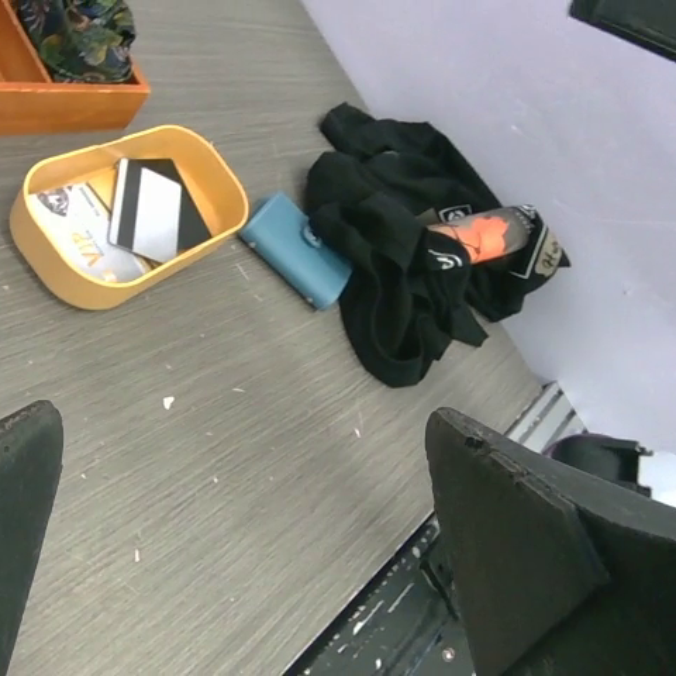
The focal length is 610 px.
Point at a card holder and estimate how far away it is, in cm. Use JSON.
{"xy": [316, 271], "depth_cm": 54.5}
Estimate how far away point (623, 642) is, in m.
0.070
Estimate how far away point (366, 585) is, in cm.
46.4
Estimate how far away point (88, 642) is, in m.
0.328
